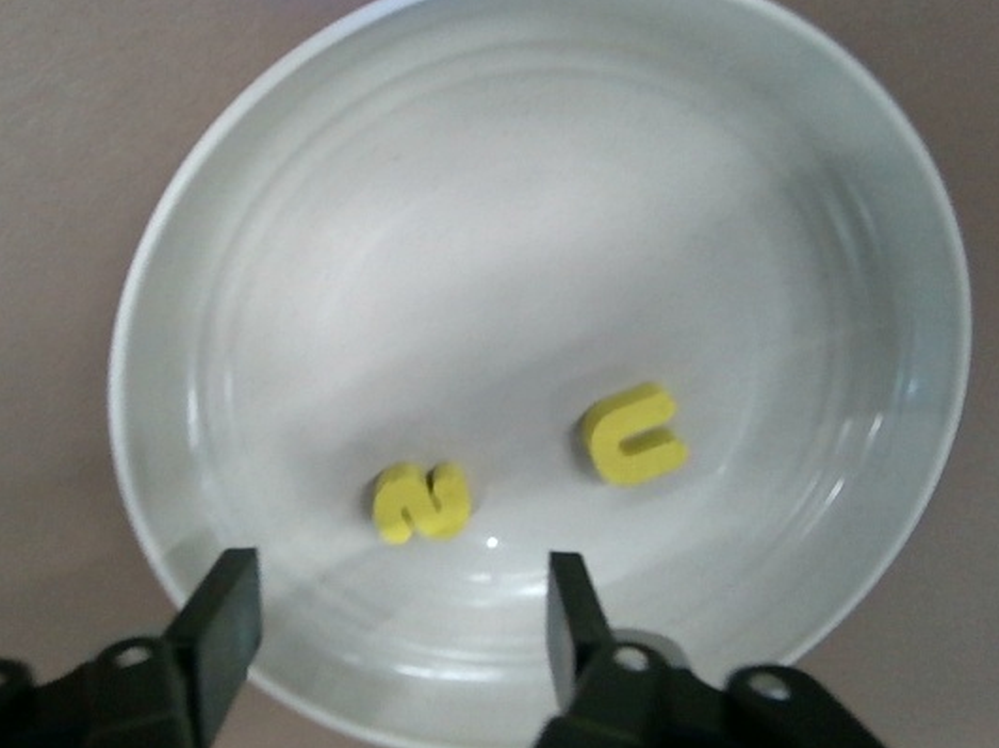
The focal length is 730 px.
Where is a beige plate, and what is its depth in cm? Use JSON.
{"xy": [225, 243], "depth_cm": 16.1}
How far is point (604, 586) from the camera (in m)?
0.209
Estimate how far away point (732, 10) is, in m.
0.143
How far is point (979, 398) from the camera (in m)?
0.207
